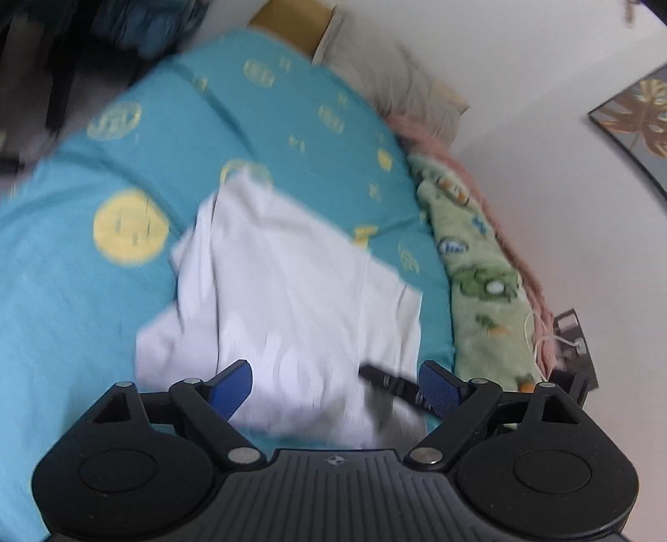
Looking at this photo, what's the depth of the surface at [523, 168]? 101.9 centimetres
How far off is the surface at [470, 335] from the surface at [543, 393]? 51.0 centimetres
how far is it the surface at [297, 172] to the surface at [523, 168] 105.0 centimetres
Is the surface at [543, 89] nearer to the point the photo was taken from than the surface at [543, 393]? no
